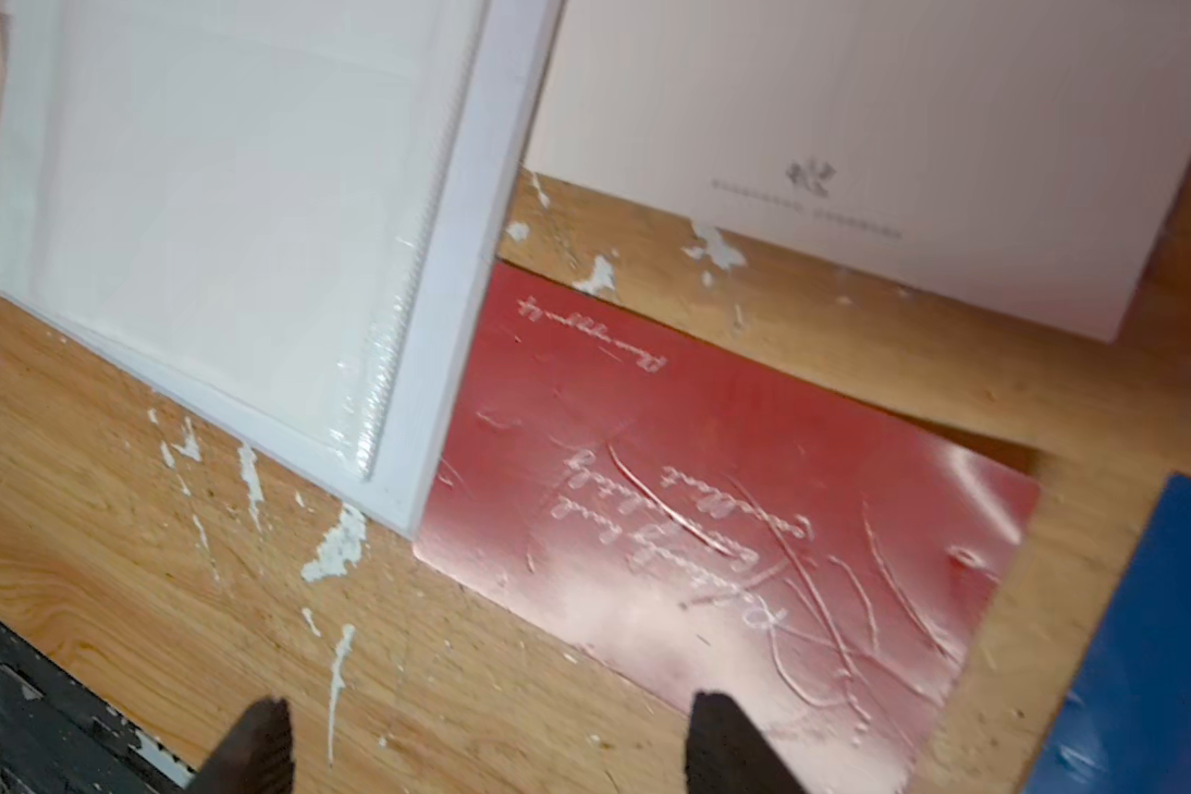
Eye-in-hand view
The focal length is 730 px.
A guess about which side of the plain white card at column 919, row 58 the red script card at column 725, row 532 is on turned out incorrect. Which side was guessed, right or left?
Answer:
right
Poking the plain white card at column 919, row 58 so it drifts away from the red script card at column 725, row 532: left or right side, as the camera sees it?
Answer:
left
